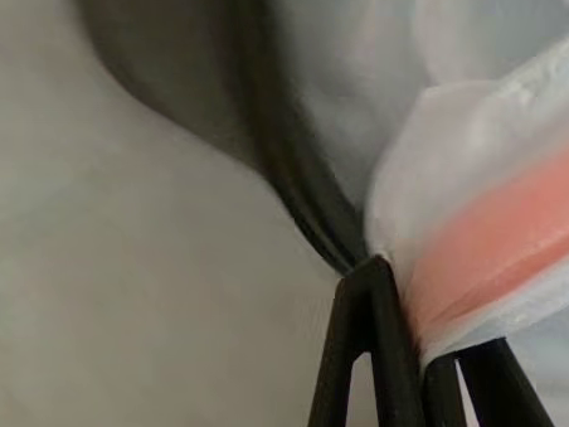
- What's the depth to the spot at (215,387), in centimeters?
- Roughly 54.1 cm.
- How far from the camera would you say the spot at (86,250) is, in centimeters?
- Roughly 48.2 cm.
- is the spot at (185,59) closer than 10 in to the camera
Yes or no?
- No.
